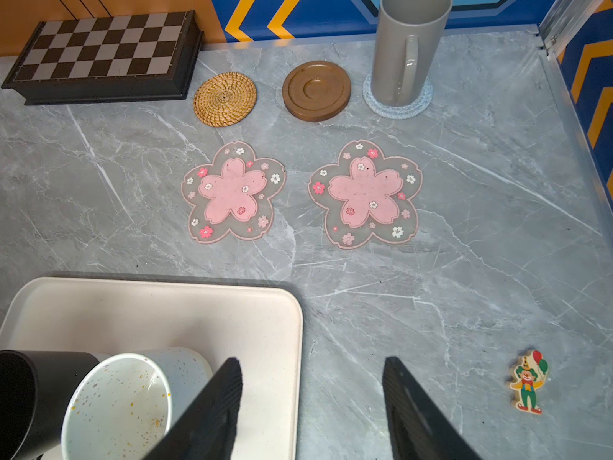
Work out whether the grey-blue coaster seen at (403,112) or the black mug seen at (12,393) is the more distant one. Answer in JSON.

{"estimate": "grey-blue coaster"}

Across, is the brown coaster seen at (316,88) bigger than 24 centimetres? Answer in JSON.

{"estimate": false}

